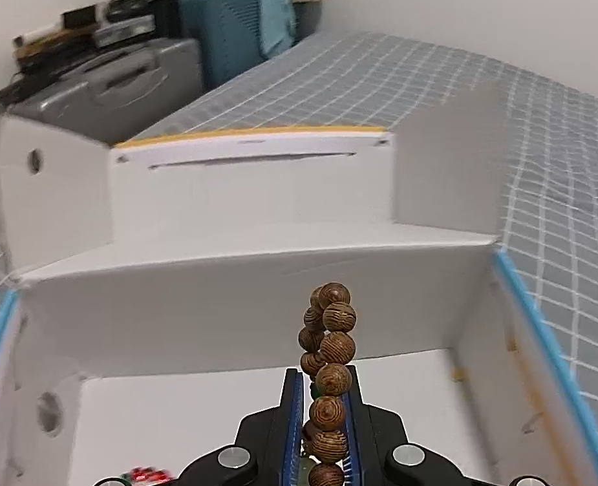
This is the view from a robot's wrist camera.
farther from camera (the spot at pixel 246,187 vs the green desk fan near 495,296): no green desk fan in this image
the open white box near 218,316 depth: 10.5 inches
